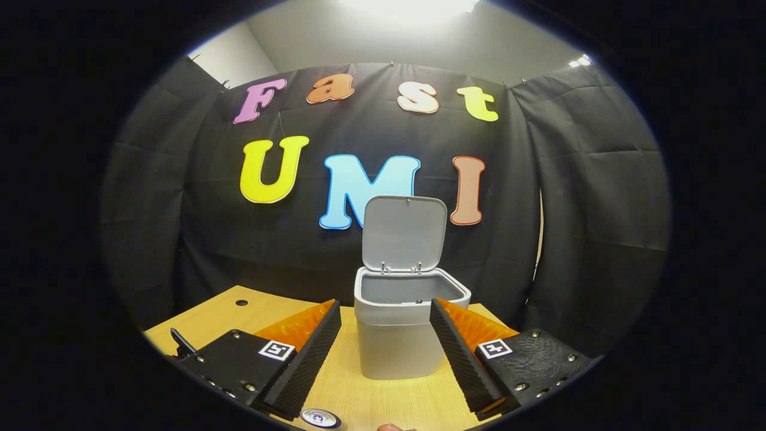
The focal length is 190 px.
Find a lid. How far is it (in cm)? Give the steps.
Pixel: (405, 219)
Opposite edges: (362, 232), (443, 235)
Size in the image = sqrt((443 - 362)^2 + (235 - 232)^2) = 81 px
Actual size: about 19.2 cm
Depth = focal length * actual size / size in the image = 190 * 19.2 / 81 = 45.0 cm
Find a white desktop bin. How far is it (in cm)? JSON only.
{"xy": [400, 277], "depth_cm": 44.4}
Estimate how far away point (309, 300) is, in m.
0.69
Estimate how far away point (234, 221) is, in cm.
62.1
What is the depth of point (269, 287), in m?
0.67
